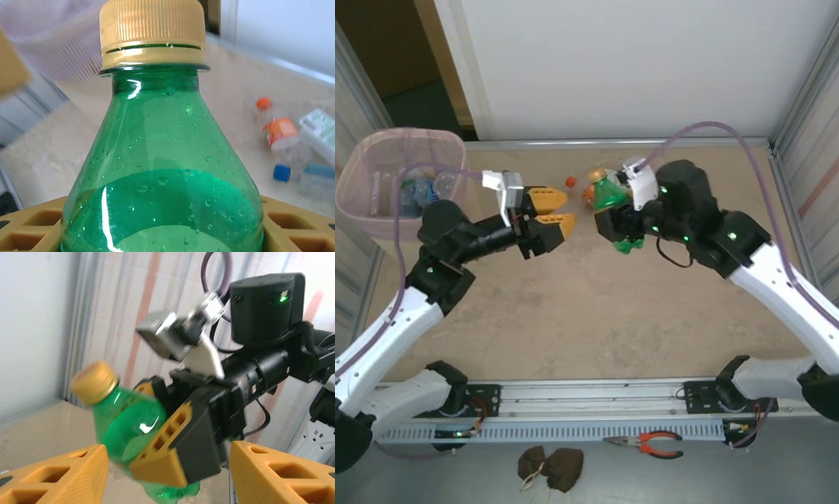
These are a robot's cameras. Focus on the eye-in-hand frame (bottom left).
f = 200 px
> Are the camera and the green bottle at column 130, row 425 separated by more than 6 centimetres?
Yes
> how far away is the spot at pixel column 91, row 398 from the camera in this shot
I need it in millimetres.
Estimated at 138 millimetres.
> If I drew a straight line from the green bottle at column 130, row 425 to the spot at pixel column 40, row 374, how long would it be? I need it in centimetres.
It's about 81.4 centimetres.
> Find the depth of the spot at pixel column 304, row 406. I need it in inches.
It's roughly 26.3 inches from the lens.
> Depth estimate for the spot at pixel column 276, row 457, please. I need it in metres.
Approximately 0.073 metres.
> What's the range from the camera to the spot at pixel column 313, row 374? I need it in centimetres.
It's about 22.6 centimetres away.
